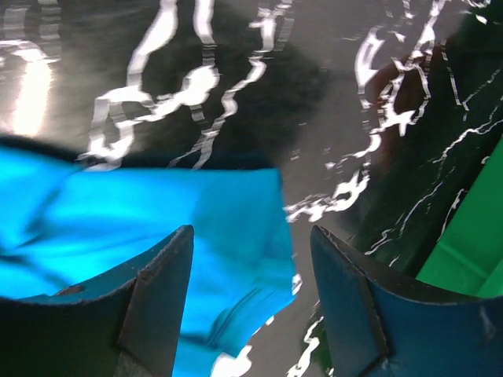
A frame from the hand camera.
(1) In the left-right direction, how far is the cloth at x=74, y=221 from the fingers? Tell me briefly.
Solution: Roughly 8.6 cm left.
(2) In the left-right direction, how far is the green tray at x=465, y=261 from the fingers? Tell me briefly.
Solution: Roughly 12.6 cm right.
